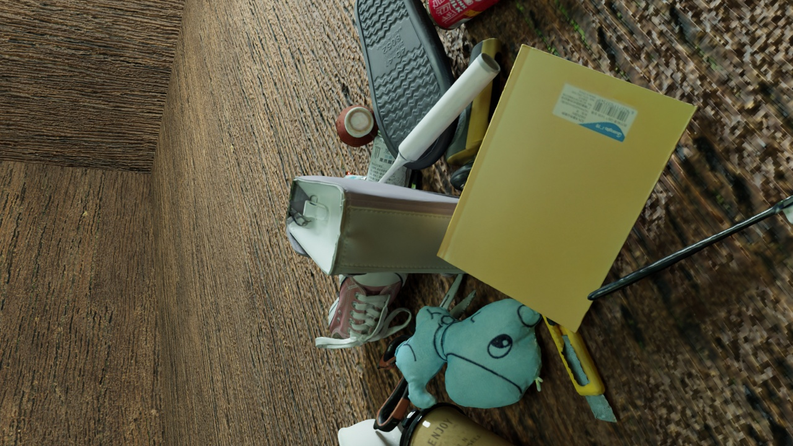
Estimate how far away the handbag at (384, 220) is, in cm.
60.7
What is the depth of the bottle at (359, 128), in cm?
76.9
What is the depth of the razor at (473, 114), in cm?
61.0
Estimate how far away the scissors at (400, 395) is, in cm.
67.0
